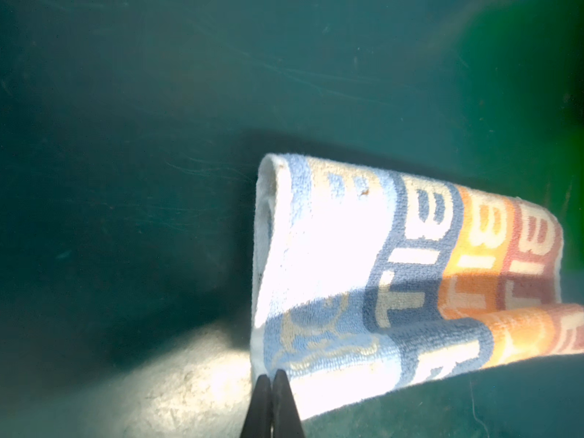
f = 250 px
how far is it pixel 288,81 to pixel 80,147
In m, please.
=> 0.097 m.
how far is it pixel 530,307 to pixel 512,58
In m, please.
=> 0.188 m.
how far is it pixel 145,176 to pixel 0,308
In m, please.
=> 0.067 m.
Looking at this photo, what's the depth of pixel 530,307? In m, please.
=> 0.203 m.
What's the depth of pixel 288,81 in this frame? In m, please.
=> 0.128 m.
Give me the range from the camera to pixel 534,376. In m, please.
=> 0.279 m.
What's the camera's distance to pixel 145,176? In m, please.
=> 0.099 m.
